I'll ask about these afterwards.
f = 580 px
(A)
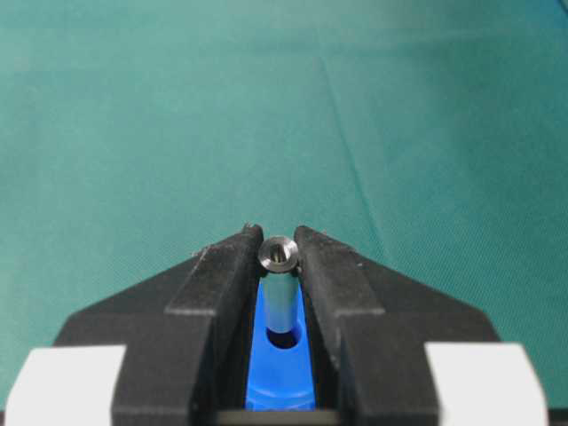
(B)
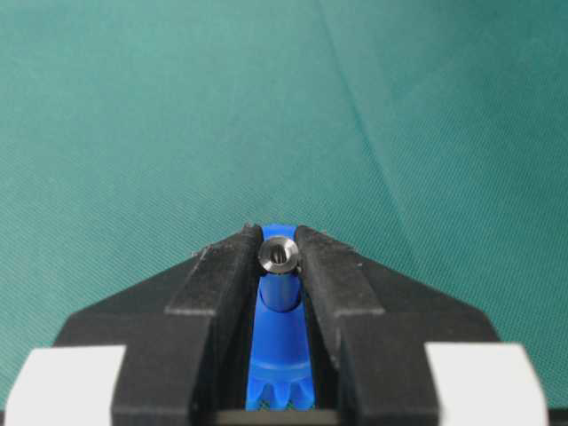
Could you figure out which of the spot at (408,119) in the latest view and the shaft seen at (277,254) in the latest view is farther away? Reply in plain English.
It would be the spot at (408,119) in the latest view.
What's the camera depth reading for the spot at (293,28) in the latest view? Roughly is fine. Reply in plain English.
Around 12 in.
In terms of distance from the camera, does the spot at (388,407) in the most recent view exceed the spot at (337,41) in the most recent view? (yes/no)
no
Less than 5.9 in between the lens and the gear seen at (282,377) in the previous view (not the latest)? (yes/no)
no
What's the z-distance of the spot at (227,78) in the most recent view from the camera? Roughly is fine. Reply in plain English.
Somewhere near 11 in.
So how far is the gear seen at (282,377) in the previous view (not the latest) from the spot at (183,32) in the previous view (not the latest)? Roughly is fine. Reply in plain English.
Approximately 9 in.
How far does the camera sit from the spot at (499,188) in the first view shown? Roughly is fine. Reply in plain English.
Estimated at 13 in.
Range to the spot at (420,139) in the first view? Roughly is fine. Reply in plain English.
About 13 in.
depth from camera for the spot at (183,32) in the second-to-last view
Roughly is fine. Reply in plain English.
14 in, roughly.
